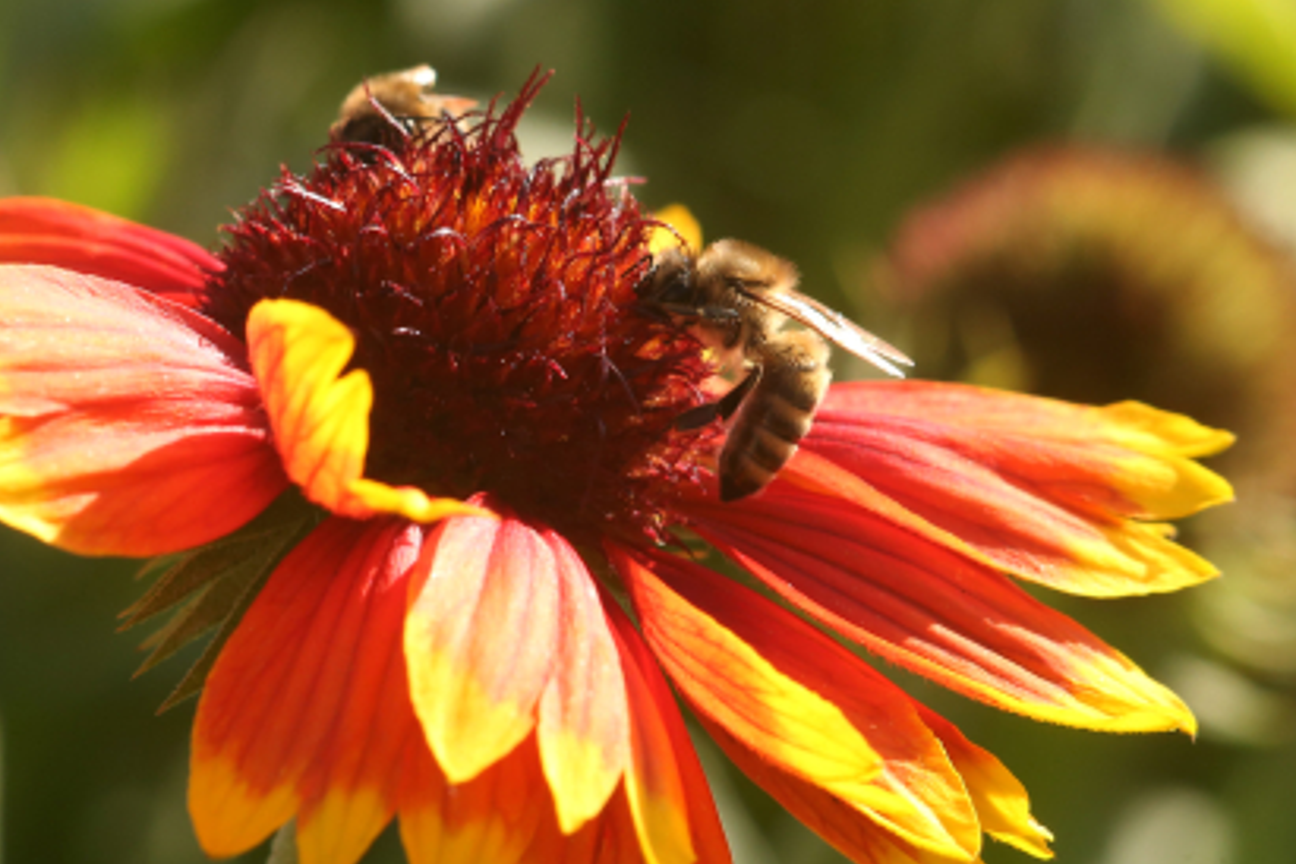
the flower disc florets at (490,316) real width: 0.027 m
